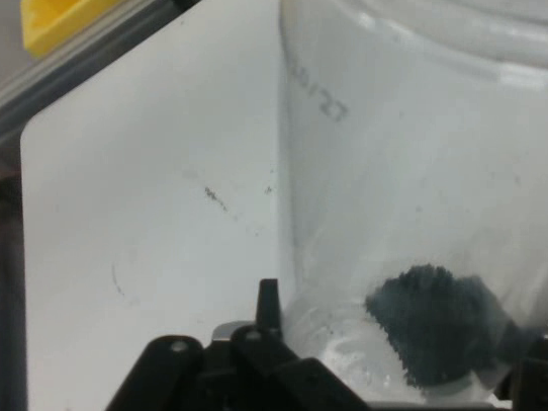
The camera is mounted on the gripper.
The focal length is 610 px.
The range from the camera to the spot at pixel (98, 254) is 576 mm.
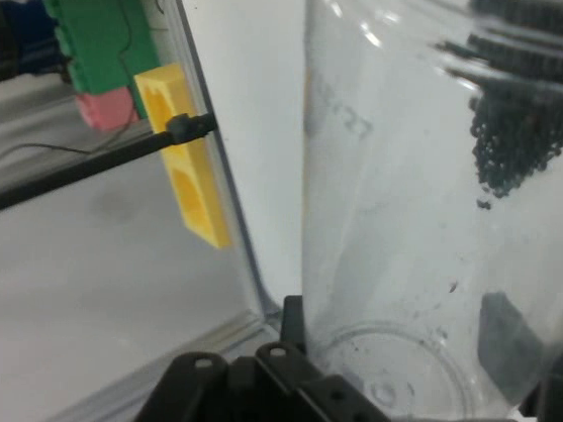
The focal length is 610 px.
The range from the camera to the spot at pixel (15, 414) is 1063 mm.
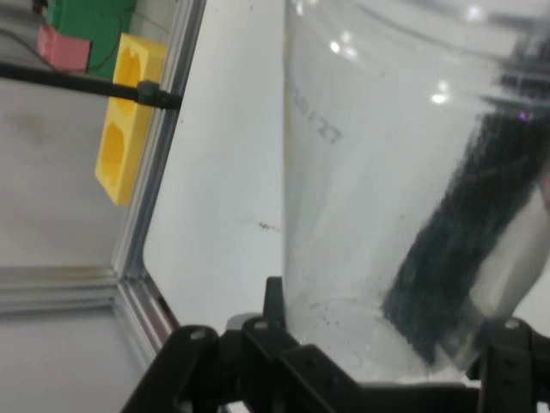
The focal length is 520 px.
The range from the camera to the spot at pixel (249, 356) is 128 mm.
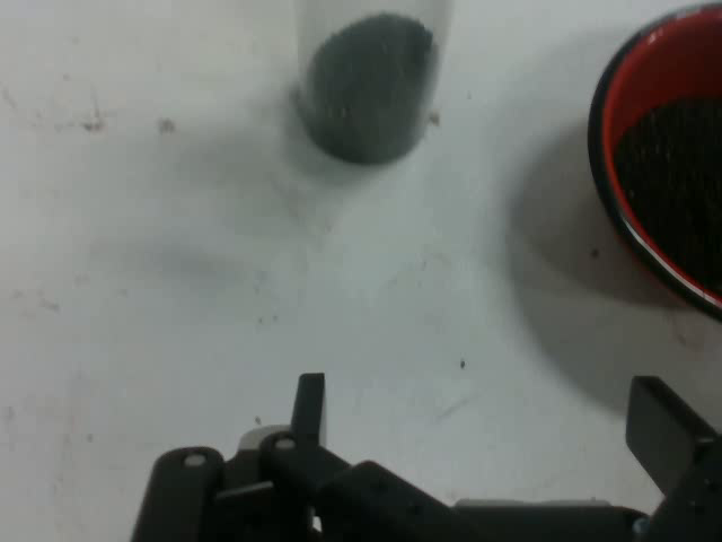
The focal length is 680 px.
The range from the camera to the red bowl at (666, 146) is 317 mm.
